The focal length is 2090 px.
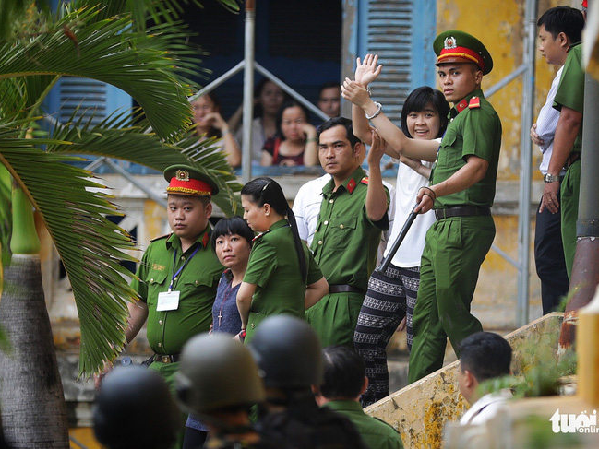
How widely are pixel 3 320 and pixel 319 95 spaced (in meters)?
9.43

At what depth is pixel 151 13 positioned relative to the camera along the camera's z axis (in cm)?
819

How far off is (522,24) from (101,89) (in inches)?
134

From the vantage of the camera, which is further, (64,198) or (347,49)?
(347,49)

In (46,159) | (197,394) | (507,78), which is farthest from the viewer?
(507,78)

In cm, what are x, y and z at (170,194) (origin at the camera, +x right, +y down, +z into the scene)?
(-65, -15, 1046)

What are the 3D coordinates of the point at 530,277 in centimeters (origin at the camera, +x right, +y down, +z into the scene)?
(167, 38, 1508)

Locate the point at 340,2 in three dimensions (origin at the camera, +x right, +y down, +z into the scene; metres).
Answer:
(0.37, -2.02, 18.95)

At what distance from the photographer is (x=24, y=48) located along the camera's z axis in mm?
9007

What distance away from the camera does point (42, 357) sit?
9890 mm

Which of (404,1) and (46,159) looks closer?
(46,159)

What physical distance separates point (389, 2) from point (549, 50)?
19.0ft

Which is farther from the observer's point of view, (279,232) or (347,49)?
(347,49)

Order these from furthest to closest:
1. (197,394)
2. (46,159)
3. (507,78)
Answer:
(507,78), (46,159), (197,394)

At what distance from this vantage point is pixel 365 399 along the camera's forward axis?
34.0 ft

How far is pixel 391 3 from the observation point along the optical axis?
1601cm

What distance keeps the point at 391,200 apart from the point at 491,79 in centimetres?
444

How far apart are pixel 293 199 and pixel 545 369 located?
9.74 meters

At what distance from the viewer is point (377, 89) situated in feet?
52.3

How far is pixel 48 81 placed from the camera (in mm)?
10836

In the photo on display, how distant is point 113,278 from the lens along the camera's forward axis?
9.33 meters

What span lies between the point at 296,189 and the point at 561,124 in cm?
659

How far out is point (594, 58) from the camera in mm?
4063
